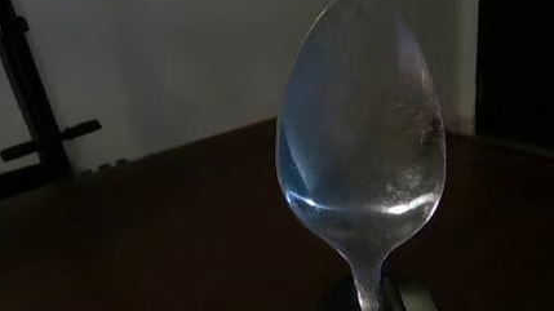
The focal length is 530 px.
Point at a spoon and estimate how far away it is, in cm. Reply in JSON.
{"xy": [362, 147], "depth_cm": 11.7}
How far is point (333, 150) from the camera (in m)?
0.12
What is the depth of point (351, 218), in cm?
11.5
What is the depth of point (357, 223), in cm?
11.5
